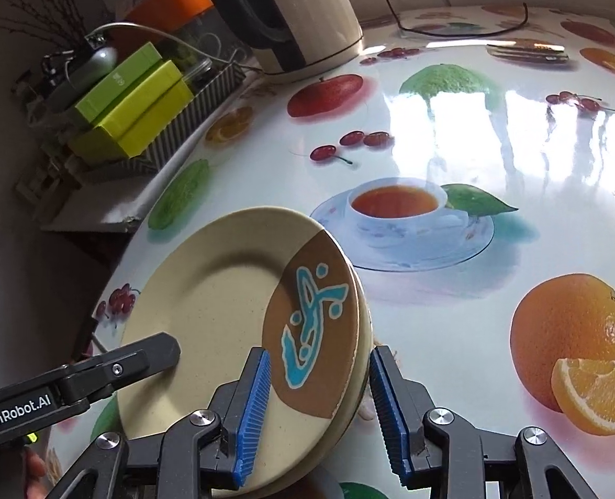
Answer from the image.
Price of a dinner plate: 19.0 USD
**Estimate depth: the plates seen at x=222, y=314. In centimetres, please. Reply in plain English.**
From where the picture was taken, the plates seen at x=222, y=314 is about 15.7 centimetres away.

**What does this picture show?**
A robotic gripper is positioned around the edge of cream plates with a brown and turquoise design, above a table with a fruit-patterned covering.

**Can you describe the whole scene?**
A black gripper with blue pads reaches toward cream-coloured plates over a glossy white tabletop printed with fruit and a cup of tea. Bright light reflects off the surface, and the base of a kettle-like appliance stands at the back. Green and yellow boxes sit in a dark basket at the upper left.

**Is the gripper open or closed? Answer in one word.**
Open

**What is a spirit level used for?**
A spirit level is used to check whether a surface is perfectly horizontal or vertical.

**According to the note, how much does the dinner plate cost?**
The dinner plate costs 19.0 USD.

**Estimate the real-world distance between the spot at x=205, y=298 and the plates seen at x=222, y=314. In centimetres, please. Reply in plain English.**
The distance of the spot at x=205, y=298 from the plates seen at x=222, y=314 is about 1.8 centimetres.

